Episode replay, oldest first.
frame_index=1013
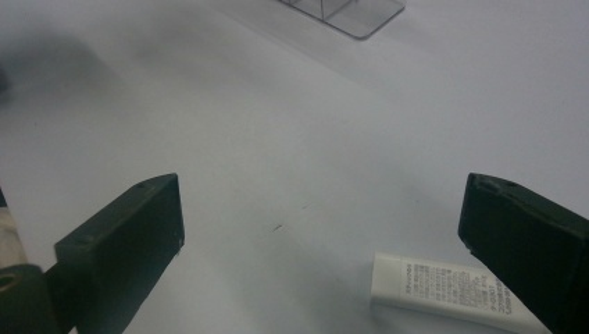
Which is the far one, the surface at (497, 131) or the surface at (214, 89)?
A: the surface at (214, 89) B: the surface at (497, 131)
A
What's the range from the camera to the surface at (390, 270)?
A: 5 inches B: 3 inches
A
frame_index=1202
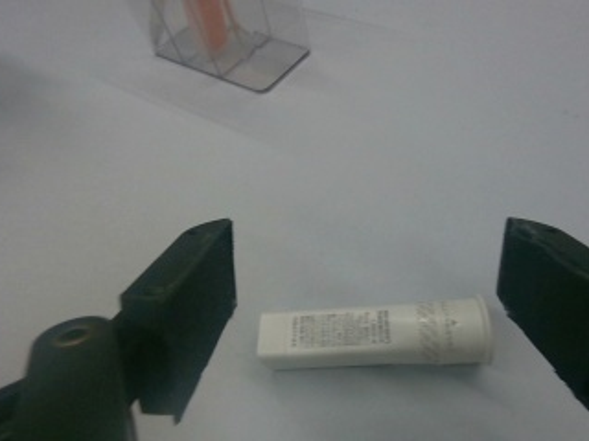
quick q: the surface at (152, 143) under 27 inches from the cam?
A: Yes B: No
A
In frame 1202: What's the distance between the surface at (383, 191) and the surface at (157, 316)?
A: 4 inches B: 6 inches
B
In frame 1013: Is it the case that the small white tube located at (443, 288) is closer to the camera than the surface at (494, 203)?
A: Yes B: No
B
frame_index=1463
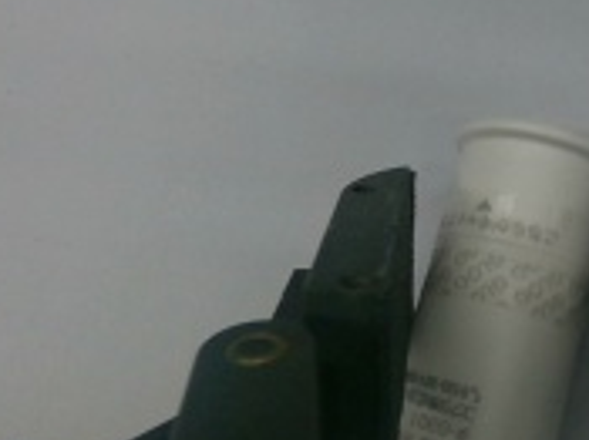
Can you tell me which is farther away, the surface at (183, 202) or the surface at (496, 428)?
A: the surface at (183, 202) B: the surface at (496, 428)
A
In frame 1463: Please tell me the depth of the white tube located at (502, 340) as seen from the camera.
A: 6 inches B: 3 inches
B
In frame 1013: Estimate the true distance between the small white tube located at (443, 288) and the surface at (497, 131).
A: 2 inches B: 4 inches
B
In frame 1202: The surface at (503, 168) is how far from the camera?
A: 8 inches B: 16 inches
A
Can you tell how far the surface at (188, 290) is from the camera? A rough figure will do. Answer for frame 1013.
6 inches
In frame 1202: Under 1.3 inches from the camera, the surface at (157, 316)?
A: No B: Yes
A
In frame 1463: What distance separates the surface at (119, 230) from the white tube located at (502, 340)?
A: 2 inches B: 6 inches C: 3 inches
C
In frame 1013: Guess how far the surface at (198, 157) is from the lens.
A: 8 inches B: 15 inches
A
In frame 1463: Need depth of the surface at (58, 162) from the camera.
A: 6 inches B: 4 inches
A
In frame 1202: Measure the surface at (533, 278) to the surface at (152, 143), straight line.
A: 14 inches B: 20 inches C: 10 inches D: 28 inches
C
